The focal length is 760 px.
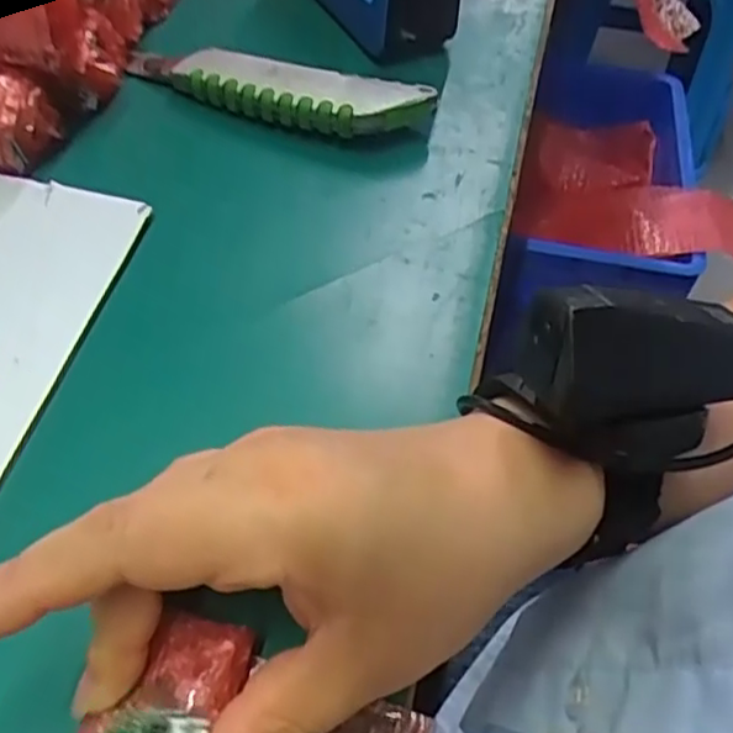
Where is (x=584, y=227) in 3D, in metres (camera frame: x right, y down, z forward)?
(0.304, -0.194, 1.066)

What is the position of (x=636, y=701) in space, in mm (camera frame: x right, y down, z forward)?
(74, 92, 210)

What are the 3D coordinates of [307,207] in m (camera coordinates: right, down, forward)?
(-0.026, -0.070, 0.335)

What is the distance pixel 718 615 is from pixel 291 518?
4.33 inches

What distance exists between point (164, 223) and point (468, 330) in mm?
147

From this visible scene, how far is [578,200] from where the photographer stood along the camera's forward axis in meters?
1.053

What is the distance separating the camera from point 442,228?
0.336m

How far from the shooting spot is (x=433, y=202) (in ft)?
1.140

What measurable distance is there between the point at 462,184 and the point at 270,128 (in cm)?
9.7

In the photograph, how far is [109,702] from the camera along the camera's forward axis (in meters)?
0.195

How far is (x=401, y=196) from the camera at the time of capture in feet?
1.145

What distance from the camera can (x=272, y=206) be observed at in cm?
33.4

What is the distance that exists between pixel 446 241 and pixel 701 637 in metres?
0.191

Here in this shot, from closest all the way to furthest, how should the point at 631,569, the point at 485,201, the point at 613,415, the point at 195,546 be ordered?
the point at 195,546 → the point at 613,415 → the point at 631,569 → the point at 485,201

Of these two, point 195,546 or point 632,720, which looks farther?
point 632,720

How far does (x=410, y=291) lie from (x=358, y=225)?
0.042 metres

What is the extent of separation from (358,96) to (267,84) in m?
0.047

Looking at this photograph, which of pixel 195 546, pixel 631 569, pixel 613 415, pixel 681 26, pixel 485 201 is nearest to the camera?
pixel 195 546

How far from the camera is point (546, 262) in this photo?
2.820 feet

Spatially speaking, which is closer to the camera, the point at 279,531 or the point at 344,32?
the point at 279,531

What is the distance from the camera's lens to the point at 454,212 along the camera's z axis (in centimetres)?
34.1

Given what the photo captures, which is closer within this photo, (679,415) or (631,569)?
(679,415)

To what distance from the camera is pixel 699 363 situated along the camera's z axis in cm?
20.0
